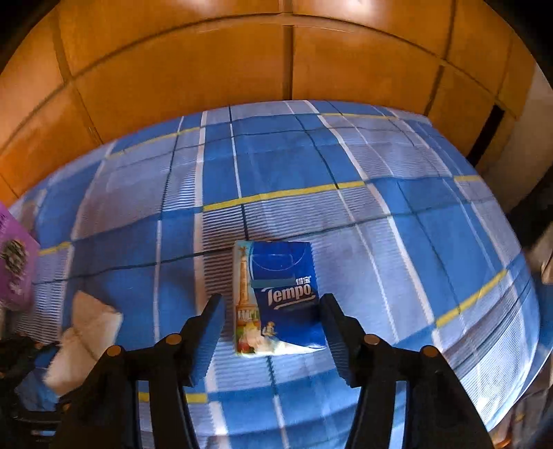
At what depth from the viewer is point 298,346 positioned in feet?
0.352

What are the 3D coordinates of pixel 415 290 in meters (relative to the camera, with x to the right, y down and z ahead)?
(0.120, 0.041, 0.144)

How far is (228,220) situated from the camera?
0.182 meters

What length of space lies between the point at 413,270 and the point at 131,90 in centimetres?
46.7

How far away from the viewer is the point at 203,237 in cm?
17.3

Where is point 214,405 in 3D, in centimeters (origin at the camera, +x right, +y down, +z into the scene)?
(-3.7, 10.8, 10.5)

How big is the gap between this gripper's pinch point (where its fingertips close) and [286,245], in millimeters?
36

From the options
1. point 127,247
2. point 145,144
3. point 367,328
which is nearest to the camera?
point 367,328

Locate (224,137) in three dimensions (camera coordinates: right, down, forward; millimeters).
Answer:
(-61, -133, 246)

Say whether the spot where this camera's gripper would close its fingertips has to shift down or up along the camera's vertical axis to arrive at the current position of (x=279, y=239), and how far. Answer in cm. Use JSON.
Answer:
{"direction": "up", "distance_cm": 3.8}

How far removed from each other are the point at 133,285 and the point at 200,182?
4.76 inches

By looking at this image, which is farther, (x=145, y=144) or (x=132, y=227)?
(x=145, y=144)

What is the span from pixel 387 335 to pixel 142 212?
0.806 ft

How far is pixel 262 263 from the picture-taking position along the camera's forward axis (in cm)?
13.2

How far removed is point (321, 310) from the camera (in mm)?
111

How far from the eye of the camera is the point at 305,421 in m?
0.098

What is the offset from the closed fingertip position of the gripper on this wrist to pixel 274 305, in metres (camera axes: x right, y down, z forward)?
(0.001, 0.000, -0.011)

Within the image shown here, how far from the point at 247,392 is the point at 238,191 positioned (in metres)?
0.170

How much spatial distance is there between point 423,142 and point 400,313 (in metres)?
0.299

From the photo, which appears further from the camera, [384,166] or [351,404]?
[384,166]

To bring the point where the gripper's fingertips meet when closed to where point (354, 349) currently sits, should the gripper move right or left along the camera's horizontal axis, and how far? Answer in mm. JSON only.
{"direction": "right", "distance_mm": 30}

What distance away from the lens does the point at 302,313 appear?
11.6cm

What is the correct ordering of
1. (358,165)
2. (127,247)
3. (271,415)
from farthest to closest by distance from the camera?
(358,165) → (127,247) → (271,415)

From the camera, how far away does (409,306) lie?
137 mm

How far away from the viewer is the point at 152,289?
149 mm

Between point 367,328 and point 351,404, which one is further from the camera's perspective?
point 367,328
